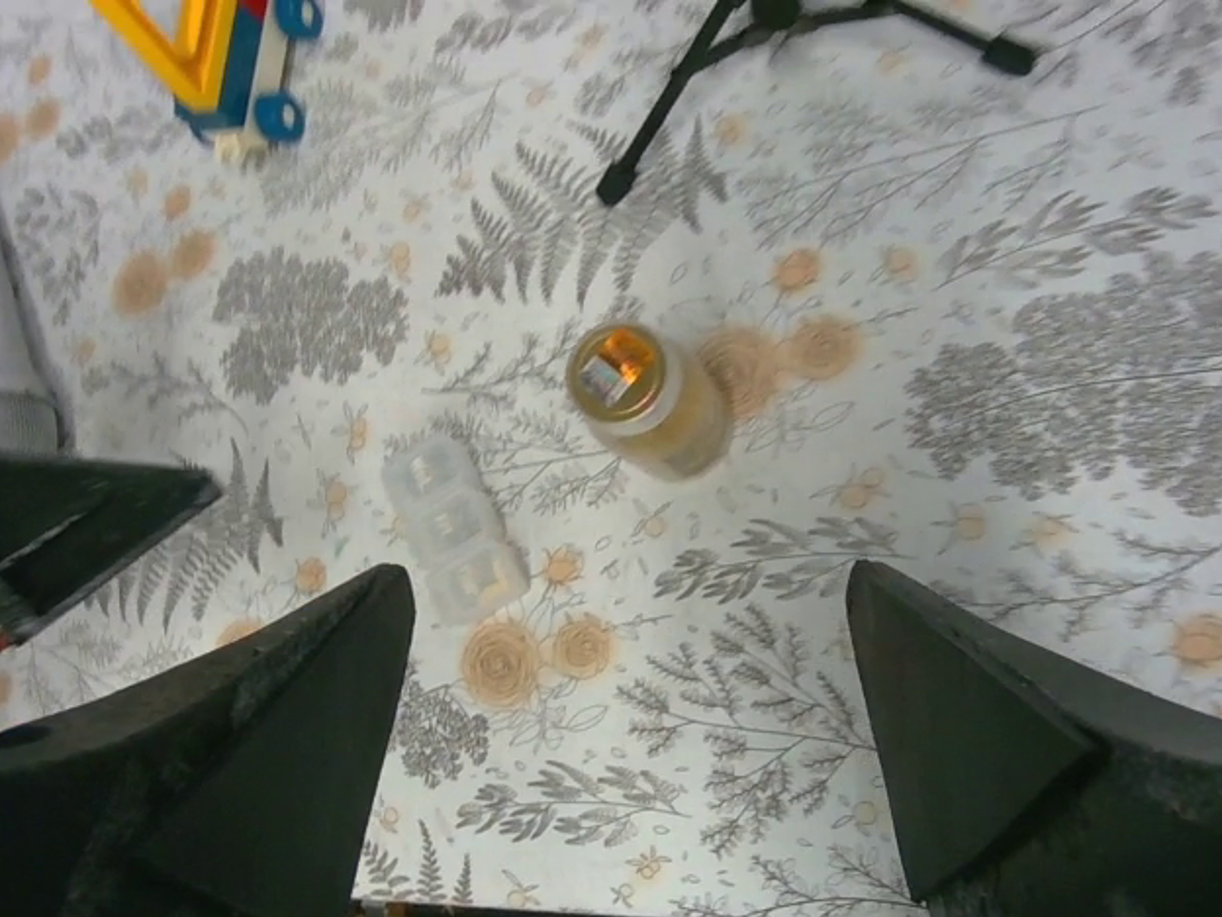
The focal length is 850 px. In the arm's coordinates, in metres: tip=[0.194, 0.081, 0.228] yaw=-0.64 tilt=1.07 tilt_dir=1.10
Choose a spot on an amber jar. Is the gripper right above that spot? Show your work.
Amber jar: pixel (645, 392)
Spot straight below the gripper: (792, 608)
Offset right in the image ~ -0.036 m
Offset up in the image ~ 0.073 m
Image right, in the arm's axes = (cos(yaw), sin(yaw)) = (cos(-0.64), sin(-0.64)) = (0.802, -0.597)
Image up, in the arm's axes = (-sin(yaw), cos(yaw)) = (0.597, 0.802)
Move = offset right * image right + offset up * image up = -0.036 * (0.802, -0.597) + 0.073 * (0.597, 0.802) = (0.015, 0.080) m
Target = tip + move = (0.194, 0.081) + (0.015, 0.080) = (0.209, 0.161) m
Distance to move = sqrt(0.015**2 + 0.080**2) = 0.081 m
Lined up (within 0.02 m)? 0.081 >= 0.02, so no
